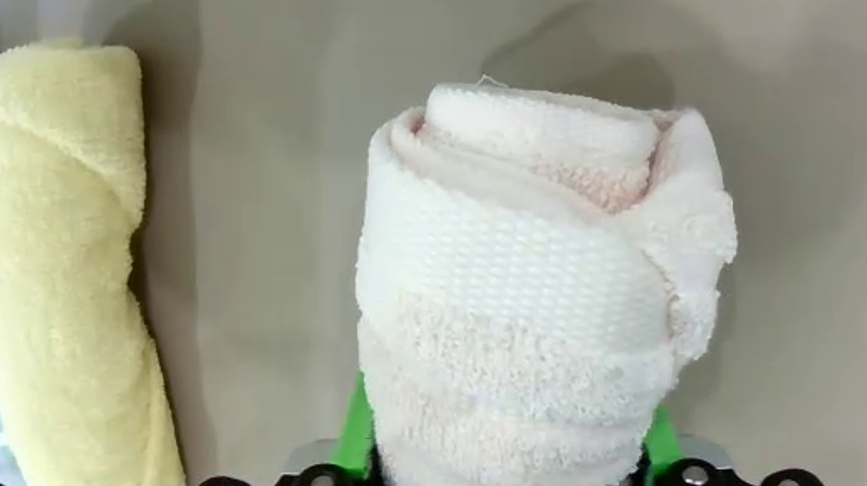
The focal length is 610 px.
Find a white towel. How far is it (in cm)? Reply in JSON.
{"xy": [545, 248], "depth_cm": 9.0}
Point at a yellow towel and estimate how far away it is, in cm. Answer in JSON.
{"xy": [66, 339], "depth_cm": 17.1}
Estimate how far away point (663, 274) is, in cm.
9.5
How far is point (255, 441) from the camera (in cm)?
23.1
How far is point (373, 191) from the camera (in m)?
0.103
